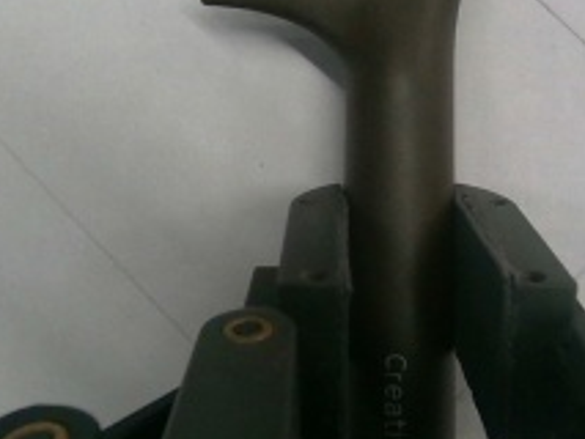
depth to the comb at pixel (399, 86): 8.7 centimetres
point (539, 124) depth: 10.9 centimetres
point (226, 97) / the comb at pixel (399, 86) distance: 4.1 centimetres
